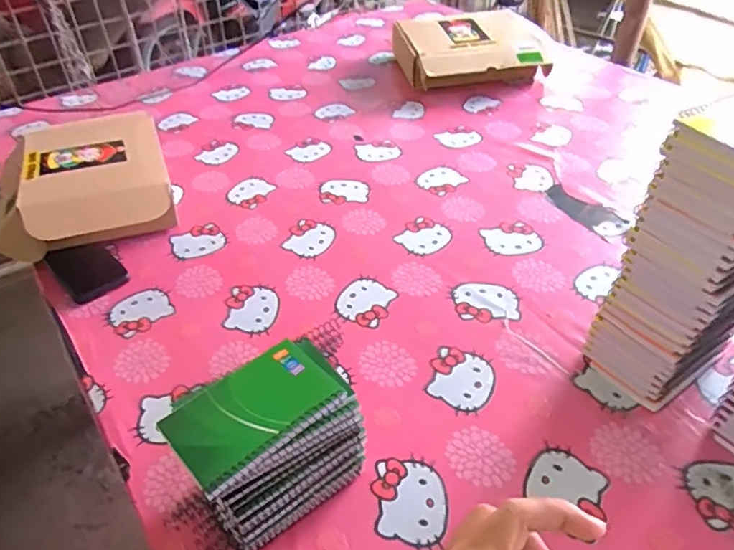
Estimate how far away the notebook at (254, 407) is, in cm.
44.6
